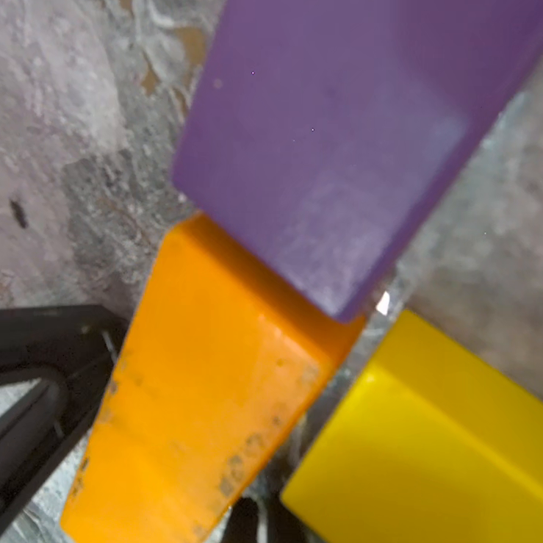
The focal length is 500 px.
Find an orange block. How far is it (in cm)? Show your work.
Pixel: (200, 415)
Opposite edges: (113, 375), (260, 470)
Apparent span = sqrt((260 - 113)^2 + (470 - 375)^2) = 175 px
Actual span ≈ 2.8 cm
Distance = focal length * actual span / apparent span = 500 * 2.8 / 175 = 8.0 cm
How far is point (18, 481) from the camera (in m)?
0.087
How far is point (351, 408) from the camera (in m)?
0.061
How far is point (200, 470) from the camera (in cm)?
8.1
